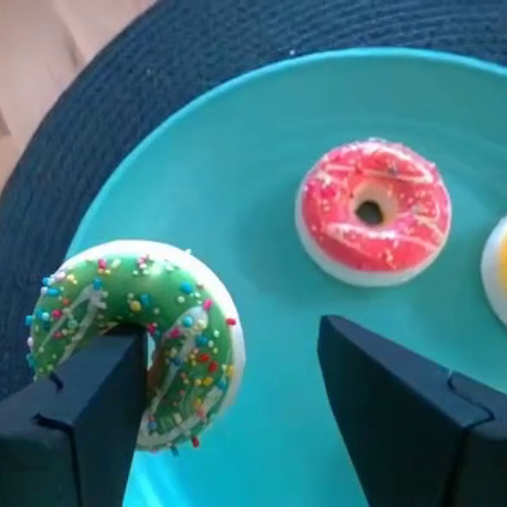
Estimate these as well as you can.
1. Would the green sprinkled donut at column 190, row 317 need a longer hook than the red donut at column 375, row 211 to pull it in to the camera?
No
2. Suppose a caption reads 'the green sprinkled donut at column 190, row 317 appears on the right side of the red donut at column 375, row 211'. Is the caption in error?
Yes
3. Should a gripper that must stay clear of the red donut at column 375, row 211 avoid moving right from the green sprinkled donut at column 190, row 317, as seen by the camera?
Yes
